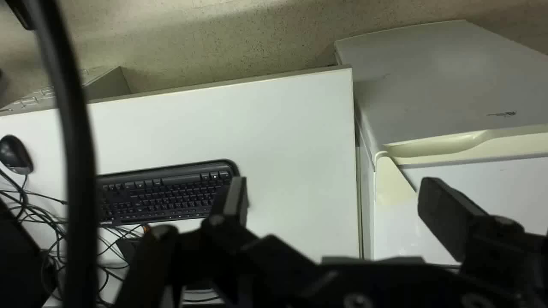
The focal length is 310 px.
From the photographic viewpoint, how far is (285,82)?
2.119 feet

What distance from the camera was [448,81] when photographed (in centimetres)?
75.9

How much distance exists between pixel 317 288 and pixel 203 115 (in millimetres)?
663

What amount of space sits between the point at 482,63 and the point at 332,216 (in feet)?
1.852

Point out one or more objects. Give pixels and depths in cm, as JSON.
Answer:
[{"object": "keyboard", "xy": [166, 193], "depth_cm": 82.4}, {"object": "white desk", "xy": [296, 141], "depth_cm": 71.8}]

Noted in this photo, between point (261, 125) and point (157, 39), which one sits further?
point (157, 39)

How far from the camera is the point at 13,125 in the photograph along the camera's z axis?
75.8cm

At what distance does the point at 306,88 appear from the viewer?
648mm

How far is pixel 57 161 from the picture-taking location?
31.63 inches

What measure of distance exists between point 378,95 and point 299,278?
2.419ft

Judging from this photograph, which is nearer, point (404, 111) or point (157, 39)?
point (404, 111)

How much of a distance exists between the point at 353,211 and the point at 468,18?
98.0 centimetres

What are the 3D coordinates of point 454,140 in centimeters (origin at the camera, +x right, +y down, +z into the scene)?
(31.7, -2.7, 55.6)

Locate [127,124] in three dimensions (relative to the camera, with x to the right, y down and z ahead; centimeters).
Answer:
(-34.8, -7.2, 73.8)

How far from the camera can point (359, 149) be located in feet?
2.325

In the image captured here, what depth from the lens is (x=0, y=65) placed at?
1452mm

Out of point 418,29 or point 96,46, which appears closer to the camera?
point 418,29

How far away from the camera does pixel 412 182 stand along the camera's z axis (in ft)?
1.938
